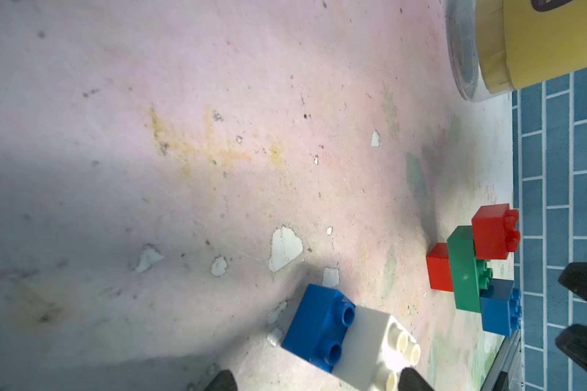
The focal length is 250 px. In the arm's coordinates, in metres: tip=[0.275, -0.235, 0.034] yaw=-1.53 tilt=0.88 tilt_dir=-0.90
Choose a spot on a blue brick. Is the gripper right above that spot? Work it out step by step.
Blue brick: at (315, 323)
Going straight down, the gripper lands at: (292, 358)
Offset right in the picture ≈ 0.010 m
Offset up in the picture ≈ 0.012 m
Picture right, in the arm's axes = (cos(yaw), sin(yaw)) = (cos(-1.53), sin(-1.53)) = (0.041, -0.999)
Picture up, in the arm's axes = (-sin(yaw), cos(yaw)) = (0.999, 0.041)
Move = offset right · picture right + offset up · picture up = 0.010 · (0.041, -0.999) + 0.012 · (0.999, 0.041) = (0.012, -0.009) m
Goal = tip + move = (0.275, -0.235) + (0.012, -0.009) = (0.287, -0.244) m
Length of the move = √(0.012² + (-0.009)²) = 0.015 m
Lined up (within 0.02 m)? 0.015 < 0.02, so yes
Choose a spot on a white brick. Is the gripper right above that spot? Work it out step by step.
White brick: at (373, 340)
Going straight down, the gripper lands at: (292, 358)
Offset right in the picture ≈ 0.025 m
Offset up in the picture ≈ 0.007 m
Picture right, in the arm's axes = (cos(yaw), sin(yaw)) = (cos(-1.53), sin(-1.53)) = (0.041, -0.999)
Picture up, in the arm's axes = (-sin(yaw), cos(yaw)) = (0.999, 0.041)
Move = offset right · picture right + offset up · picture up = 0.025 · (0.041, -0.999) + 0.007 · (0.999, 0.041) = (0.008, -0.025) m
Goal = tip + move = (0.275, -0.235) + (0.008, -0.025) = (0.283, -0.260) m
Length of the move = √(0.008² + (-0.025)²) = 0.026 m
Lined up (within 0.02 m)? 0.026 ≥ 0.02, so no
